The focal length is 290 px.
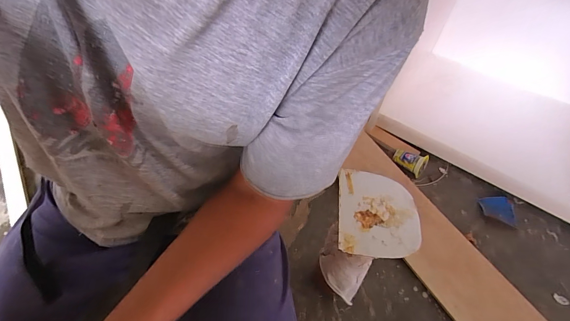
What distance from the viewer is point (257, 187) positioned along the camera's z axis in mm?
300

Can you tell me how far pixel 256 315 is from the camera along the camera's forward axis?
0.32 m

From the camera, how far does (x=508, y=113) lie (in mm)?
1267

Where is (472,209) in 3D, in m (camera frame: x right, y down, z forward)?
(0.536, 0.142, 0.831)

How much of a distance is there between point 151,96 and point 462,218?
0.88 m

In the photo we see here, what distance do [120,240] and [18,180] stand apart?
63.5 centimetres

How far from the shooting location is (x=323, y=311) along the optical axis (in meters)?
0.64

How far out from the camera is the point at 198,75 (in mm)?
204

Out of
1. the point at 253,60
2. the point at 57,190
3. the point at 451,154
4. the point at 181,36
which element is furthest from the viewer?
the point at 451,154

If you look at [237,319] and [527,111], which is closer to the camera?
[237,319]

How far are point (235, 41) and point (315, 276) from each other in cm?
60.0

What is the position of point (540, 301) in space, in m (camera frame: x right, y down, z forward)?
(0.638, 0.352, 0.725)

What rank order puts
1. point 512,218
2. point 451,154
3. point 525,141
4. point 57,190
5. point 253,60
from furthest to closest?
point 451,154 > point 525,141 > point 512,218 > point 57,190 > point 253,60

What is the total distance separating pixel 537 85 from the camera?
120.5 centimetres

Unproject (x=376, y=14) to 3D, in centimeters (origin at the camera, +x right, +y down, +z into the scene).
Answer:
(6.0, -9.6, 19.2)

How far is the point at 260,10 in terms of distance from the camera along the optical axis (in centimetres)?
18.5

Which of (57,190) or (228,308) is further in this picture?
(57,190)

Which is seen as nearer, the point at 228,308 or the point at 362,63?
the point at 362,63

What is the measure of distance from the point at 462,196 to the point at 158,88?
0.93m

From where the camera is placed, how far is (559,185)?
0.85m

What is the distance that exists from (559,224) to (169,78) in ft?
3.55

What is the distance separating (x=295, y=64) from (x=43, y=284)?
18.76 inches

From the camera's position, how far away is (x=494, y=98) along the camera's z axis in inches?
53.34
